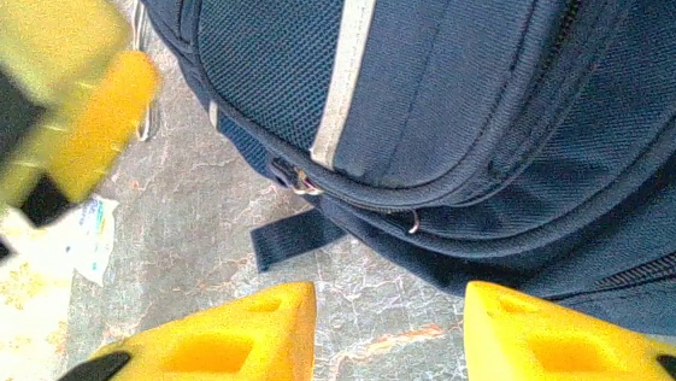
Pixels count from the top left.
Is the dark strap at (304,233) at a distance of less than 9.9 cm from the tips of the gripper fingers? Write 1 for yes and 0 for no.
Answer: 0
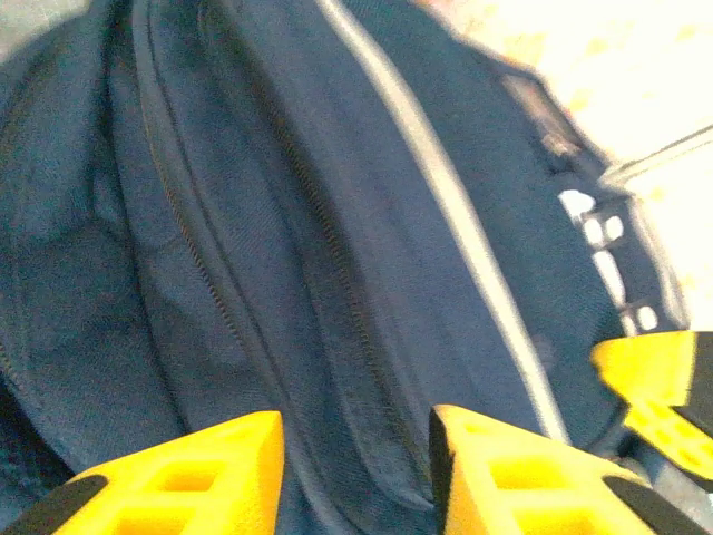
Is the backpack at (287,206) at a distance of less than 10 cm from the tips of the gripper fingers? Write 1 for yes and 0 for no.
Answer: 1
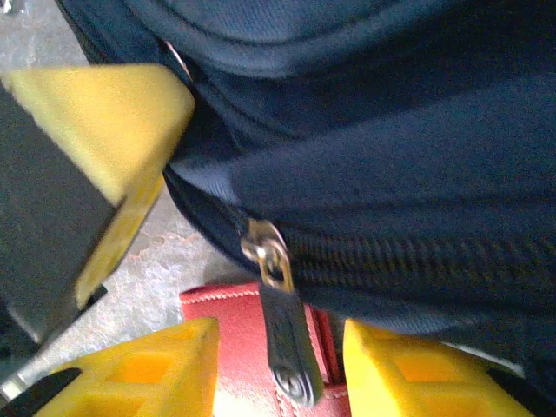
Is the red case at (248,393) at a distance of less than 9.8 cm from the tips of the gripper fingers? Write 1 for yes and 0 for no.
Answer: 1
